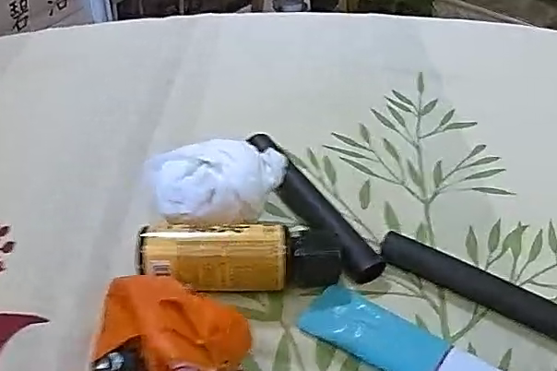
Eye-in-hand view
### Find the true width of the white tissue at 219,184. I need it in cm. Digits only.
4.8

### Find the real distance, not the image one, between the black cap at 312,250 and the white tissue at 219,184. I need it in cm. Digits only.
4.0

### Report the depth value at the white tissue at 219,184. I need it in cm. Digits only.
19.6

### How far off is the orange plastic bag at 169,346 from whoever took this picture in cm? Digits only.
13.5

